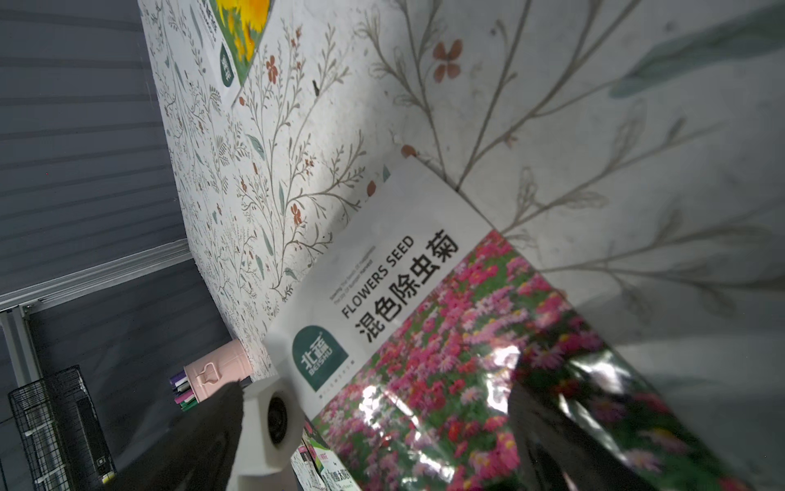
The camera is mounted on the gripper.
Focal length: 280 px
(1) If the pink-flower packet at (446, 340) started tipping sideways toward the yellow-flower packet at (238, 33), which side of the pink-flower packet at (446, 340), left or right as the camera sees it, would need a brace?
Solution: left
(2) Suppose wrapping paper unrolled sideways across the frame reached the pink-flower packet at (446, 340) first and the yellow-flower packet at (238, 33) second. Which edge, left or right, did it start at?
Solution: right
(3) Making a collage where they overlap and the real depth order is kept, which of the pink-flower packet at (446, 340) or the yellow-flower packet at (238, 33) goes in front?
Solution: the pink-flower packet
